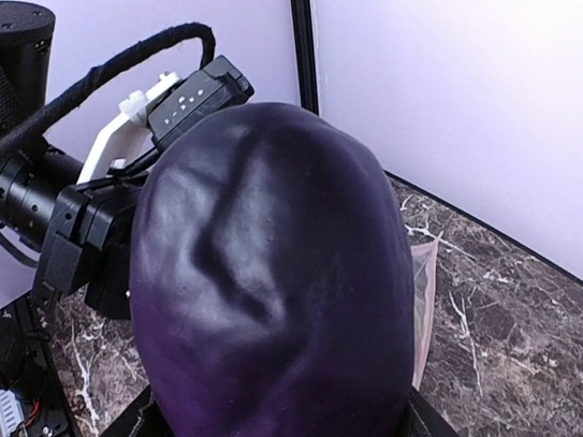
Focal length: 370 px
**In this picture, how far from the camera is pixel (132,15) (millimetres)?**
About 502 millimetres

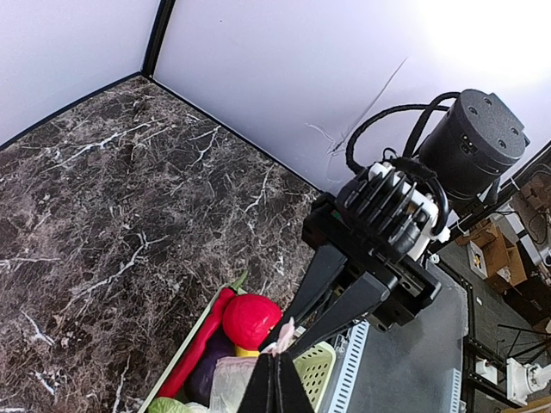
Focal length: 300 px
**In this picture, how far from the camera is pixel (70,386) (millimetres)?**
About 287 millimetres

